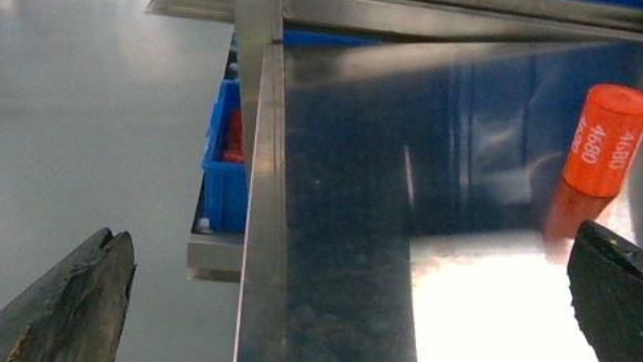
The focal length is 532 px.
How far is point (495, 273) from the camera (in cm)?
36.6
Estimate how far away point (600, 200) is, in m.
0.435
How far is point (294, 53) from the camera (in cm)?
70.7
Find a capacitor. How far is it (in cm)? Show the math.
Pixel: (607, 138)
Opposite edges: (589, 194), (624, 86)
Apparent size = sqrt((624 - 589)^2 + (194 - 86)^2) = 114 px
Real size ≈ 9.3 cm
Depth = focal length * real size / apparent size = 532 * 9.3 / 114 = 43.4 cm
